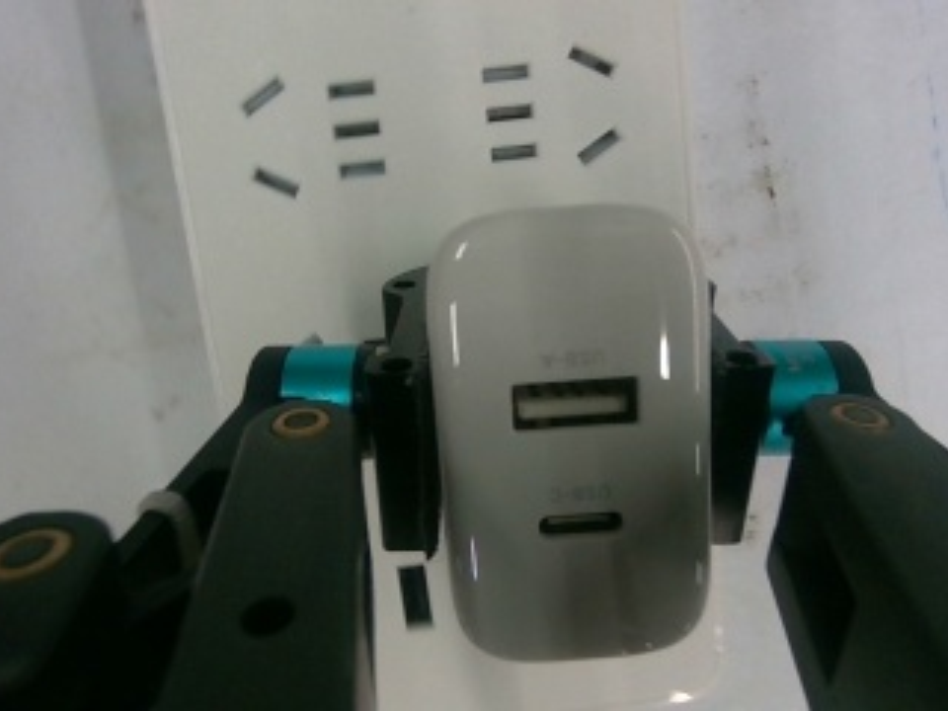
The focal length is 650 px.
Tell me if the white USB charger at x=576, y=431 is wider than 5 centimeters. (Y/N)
N
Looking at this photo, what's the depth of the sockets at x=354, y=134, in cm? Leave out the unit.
10.6
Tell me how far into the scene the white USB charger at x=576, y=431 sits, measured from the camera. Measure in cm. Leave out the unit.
7.7
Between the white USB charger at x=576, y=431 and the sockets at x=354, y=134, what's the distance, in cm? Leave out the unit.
6.3
